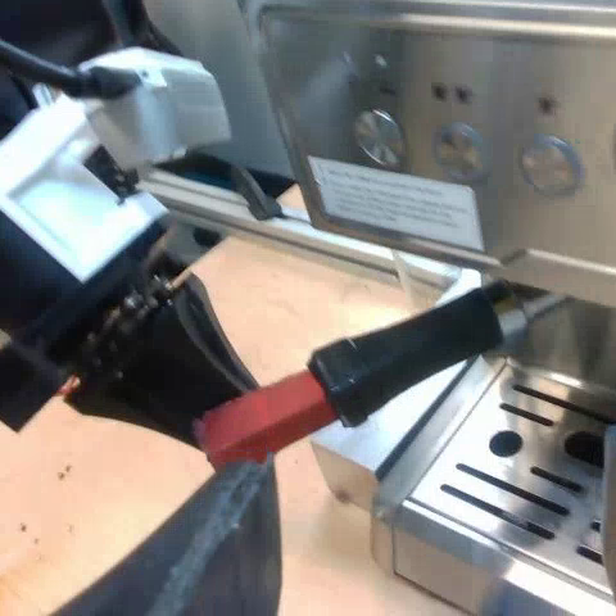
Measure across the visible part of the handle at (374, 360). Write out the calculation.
Real size ≈ 3.2 cm
Opposite edges: (362, 335), (394, 398)
Size in the image = sqrt((394 - 362)^2 + (398 - 335)^2) = 71 px
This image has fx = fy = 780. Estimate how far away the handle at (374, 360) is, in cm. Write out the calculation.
Depth = focal length * real size / size in the image = 780 * 3.2 / 71 = 35.2 cm
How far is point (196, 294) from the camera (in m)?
0.310
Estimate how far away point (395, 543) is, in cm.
41.5
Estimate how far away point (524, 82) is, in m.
0.211
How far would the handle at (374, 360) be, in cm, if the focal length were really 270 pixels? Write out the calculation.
Depth = focal length * real size / size in the image = 270 * 3.2 / 71 = 12.2 cm
